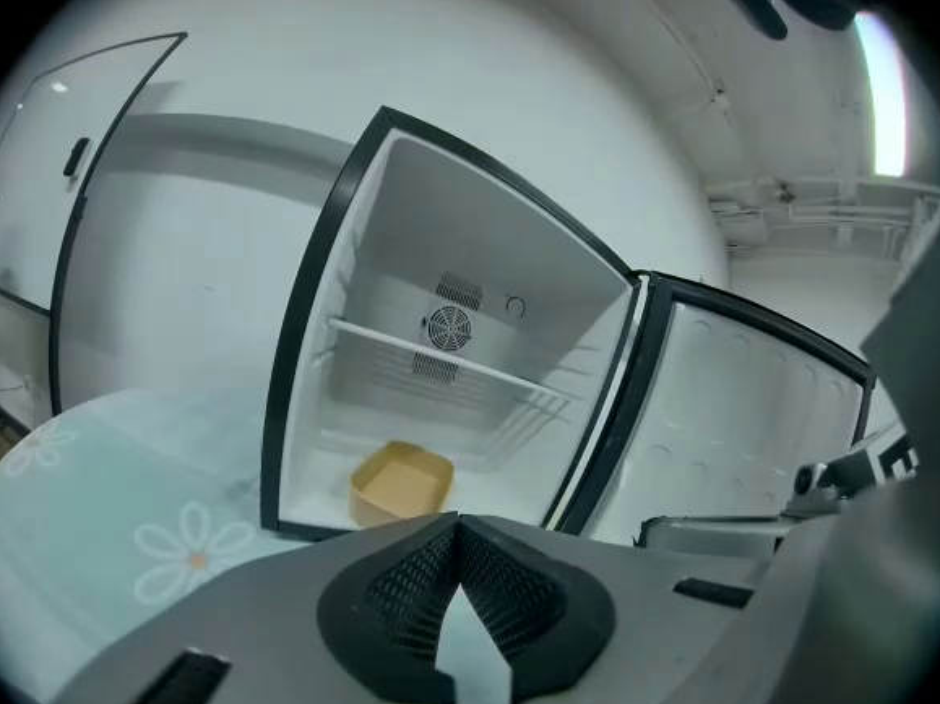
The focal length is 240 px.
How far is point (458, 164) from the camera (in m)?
0.19
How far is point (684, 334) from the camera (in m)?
0.26
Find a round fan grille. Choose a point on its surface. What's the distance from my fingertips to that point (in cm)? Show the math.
Where the fingertips would meet: at (481, 500), depth ≈ 11.0 cm
Round fan grille: at (448, 325), depth ≈ 44.1 cm
Forward = object depth − fingertip depth = 44.1 − 11.0 = 33.1 cm
Right of the fingertips ≈ -3.8 cm
Down from the fingertips ≈ -17.0 cm
Straight-line distance = √(forward² + right² + down²) = √(33.1² + (-3.8)² + (-17.0)²) = 37.4 cm
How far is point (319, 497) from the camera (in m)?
0.26
